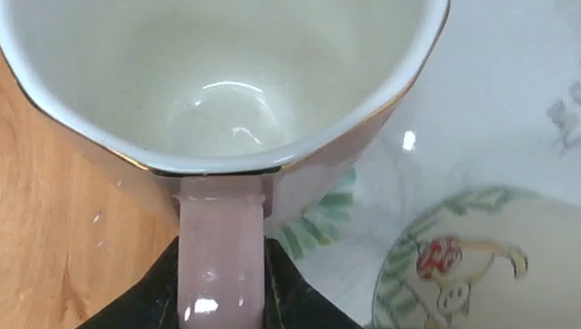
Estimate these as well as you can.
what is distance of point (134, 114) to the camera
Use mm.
153
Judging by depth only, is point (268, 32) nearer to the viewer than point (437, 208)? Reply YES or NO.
YES
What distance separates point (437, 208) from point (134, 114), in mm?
137
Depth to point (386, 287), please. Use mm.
228
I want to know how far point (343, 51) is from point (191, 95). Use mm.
60
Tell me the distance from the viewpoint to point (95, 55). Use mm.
122
